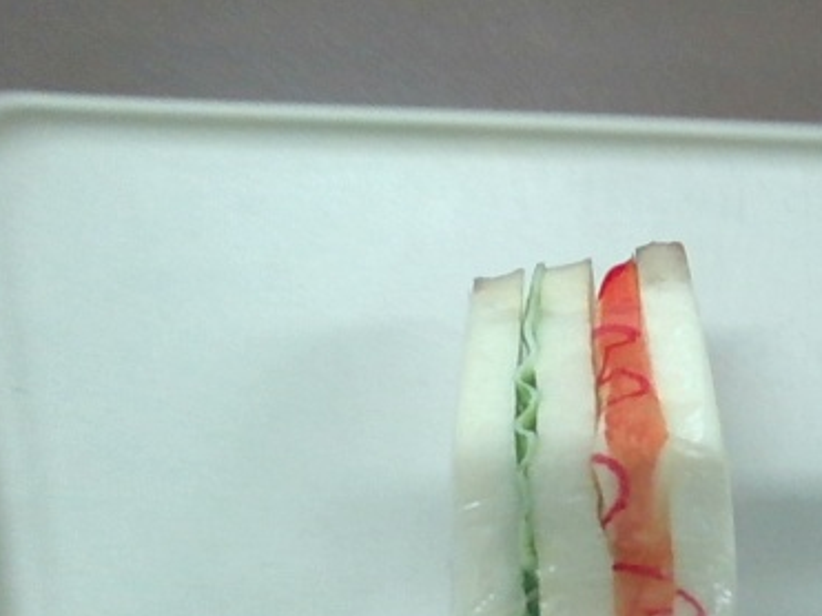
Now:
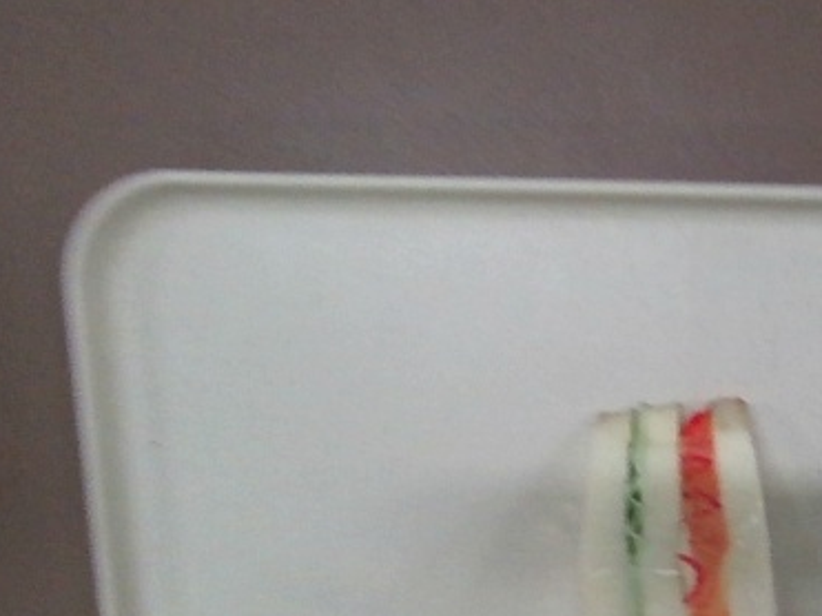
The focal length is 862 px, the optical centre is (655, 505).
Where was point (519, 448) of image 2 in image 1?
[411, 390]
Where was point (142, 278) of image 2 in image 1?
out of view
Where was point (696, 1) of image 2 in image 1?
out of view
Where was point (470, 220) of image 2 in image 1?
[354, 153]
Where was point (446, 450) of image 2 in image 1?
[335, 393]
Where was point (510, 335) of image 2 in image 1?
[399, 274]
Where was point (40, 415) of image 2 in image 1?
out of view
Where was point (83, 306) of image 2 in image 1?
out of view
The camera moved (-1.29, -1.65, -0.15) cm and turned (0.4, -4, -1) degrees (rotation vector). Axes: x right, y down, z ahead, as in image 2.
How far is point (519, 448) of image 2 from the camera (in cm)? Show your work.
Same point in image 1: (411, 390)
Lens distortion: small
Corrected for the turn = (411, 390) rotated by (-0.4, 4, 1) degrees = (477, 394)
Shift in y = 394 - 448 = -54 px
Pixels from centre = 394 - 505 = -111 px
Depth = (focal length * move down - pixels from centre * move ahead) / shift = (862 * (-1.65) - (-111) * (-0.15)) / (-54) = (-1422.3 - 16.65) / (-54) = -1438.95 / (-54) = 26.6 cm
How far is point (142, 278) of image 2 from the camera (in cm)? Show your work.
Same point in image 1: out of view, so can't triangulate
Depth by eye: about 25.8 cm
